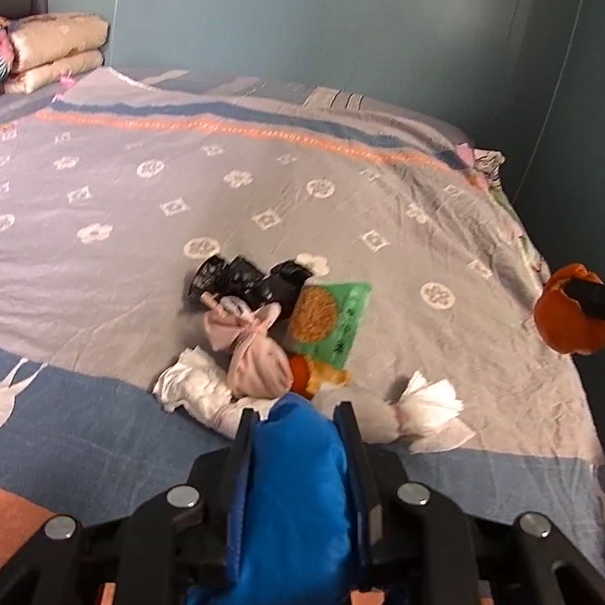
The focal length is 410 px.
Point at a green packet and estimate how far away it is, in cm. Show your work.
Position in the image: (321, 327)
Opposite edges: (295, 305), (357, 327)
Size in pixels = √((357 − 295)² + (327 − 305)²) = 66 px
Physical size ≈ 5.9 cm
Depth = focal length × physical size ÷ size in pixels = 410 × 5.9 ÷ 66 = 36.7 cm
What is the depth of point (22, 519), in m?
0.20
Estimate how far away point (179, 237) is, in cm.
49.0
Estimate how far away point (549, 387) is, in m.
0.38
